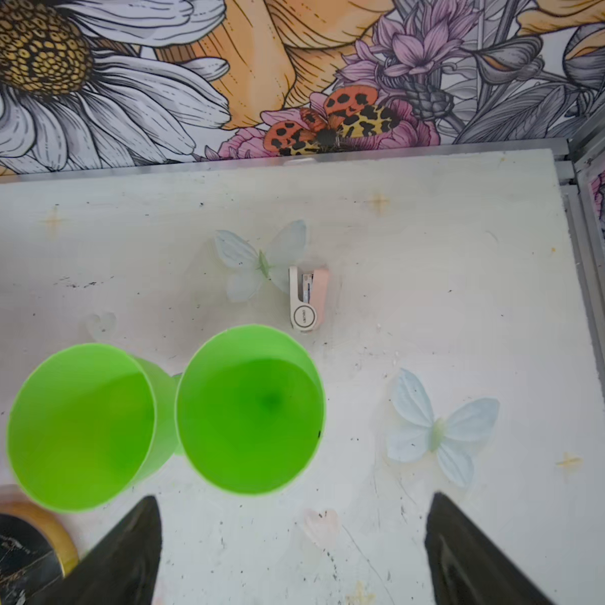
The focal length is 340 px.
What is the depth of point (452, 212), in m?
0.377
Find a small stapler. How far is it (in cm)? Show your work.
Location: (308, 284)
Endpoints: (309, 272), (309, 331)
Apparent span = 331 - 272 = 59 px
Real span ≈ 5.7 cm
Depth = focal length · real span / apparent span = 340 · 5.7 / 59 = 32.8 cm
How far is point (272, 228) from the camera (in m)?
0.382
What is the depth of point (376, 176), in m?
0.390
